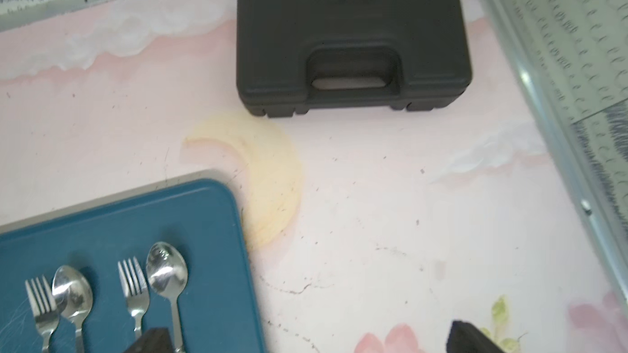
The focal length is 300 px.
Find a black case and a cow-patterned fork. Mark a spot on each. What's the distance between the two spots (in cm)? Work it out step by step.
Black case: at (351, 2), depth: about 31.1 cm
Cow-patterned fork: at (46, 318), depth: about 30.3 cm
Gap in the image plane: about 42.7 cm
Depth gap = 31.1 - 30.3 = 0.8 cm
Total distance = sqrt(gap in the image plane^2 + depth gap^2) = sqrt(42.7^2 + 0.8^2) = 42.7 cm
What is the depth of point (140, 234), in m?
0.324
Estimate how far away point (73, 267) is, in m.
0.316
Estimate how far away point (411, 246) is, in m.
0.319
